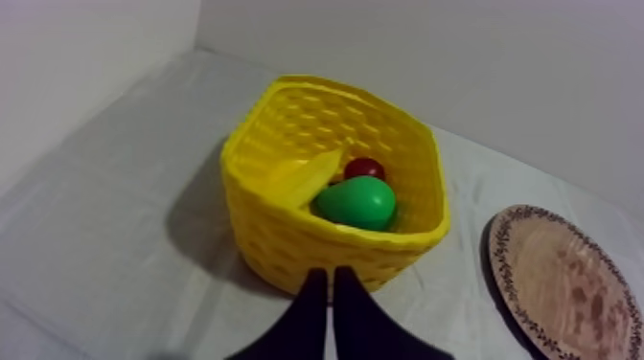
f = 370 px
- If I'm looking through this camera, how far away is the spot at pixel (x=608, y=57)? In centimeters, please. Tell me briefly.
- The range from the camera to the spot at pixel (x=608, y=57) is 52 centimeters.
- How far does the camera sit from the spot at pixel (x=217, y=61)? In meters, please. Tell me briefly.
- From the viewpoint of this photo, the spot at pixel (x=217, y=61) is 0.63 meters away.
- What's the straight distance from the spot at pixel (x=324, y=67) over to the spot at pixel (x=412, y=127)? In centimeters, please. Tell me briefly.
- Between the spot at pixel (x=324, y=67) and the spot at pixel (x=412, y=127), the distance is 31 centimeters.
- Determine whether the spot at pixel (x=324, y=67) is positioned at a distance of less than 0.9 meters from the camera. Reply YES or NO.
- YES
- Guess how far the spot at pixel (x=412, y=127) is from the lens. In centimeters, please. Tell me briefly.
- Along the camera's viewing axis, the spot at pixel (x=412, y=127) is 39 centimeters out.
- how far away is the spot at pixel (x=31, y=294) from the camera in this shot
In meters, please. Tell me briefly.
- Seen from the camera, the spot at pixel (x=31, y=294) lies at a depth of 0.22 meters.
